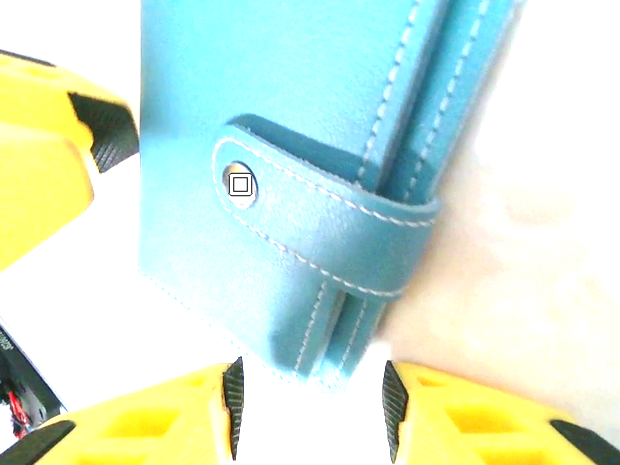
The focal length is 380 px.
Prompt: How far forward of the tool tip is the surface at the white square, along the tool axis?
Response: 0.4 in.

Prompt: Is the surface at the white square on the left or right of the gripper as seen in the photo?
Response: Left.

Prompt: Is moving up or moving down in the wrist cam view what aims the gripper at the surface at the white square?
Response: Up.

